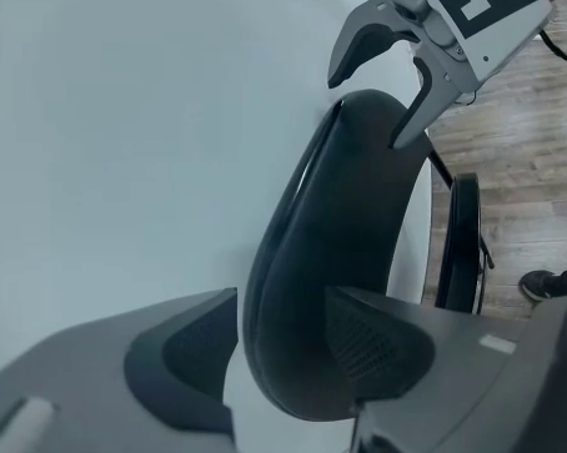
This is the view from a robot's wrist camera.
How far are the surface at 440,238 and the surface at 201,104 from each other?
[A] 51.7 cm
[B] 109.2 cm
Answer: [B] 109.2 cm
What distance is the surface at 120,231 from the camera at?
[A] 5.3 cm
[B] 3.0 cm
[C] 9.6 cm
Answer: [C] 9.6 cm
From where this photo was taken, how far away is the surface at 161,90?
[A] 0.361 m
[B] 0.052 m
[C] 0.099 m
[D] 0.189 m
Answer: [C] 0.099 m
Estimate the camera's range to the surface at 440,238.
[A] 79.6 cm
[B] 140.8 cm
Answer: [A] 79.6 cm
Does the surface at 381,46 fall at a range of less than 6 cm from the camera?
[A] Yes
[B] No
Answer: [B] No
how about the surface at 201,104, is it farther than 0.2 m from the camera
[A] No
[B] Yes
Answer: [A] No
